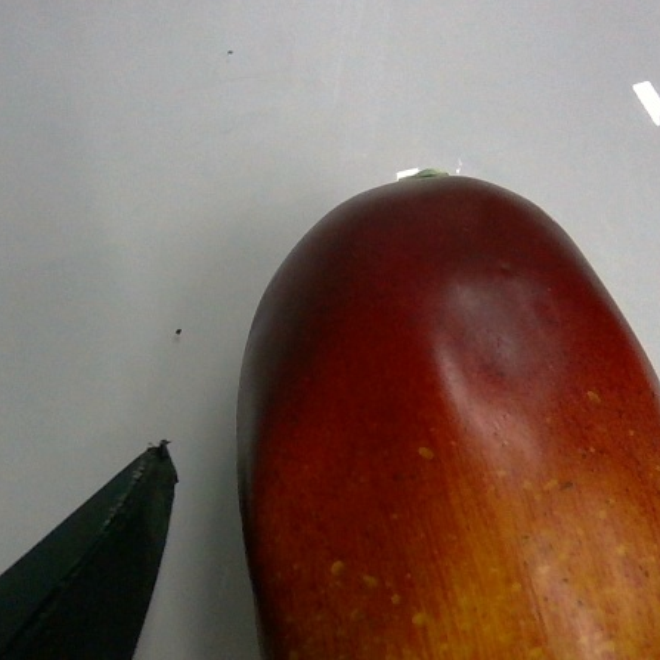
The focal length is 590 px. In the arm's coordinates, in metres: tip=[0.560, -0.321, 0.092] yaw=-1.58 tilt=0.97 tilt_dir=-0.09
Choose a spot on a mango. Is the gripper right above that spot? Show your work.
Mango: at (464, 440)
Spot straight below the gripper: (412, 449)
Error right in the picture ≈ -0.001 m
Error up in the picture ≈ -0.006 m
Picture right, in the arm's axes = (cos(yaw), sin(yaw)) = (cos(-1.58), sin(-1.58)) = (-0.009, -1.000)
Picture up, in the arm's axes = (-sin(yaw), cos(yaw)) = (1.000, -0.009)
Move = error right × picture right + error up × picture up = -0.001 × (-0.009, -1.000) + (-0.006) × (1.000, -0.009) = (-0.006, 0.001) m
Target = tip + move = (0.560, -0.321) + (-0.006, 0.001) = (0.554, -0.320) m
Distance to move = √((-0.006)² + 0.001²) = 0.006 m
Lined up (within 0.02 m)? 0.006 < 0.02, so yes
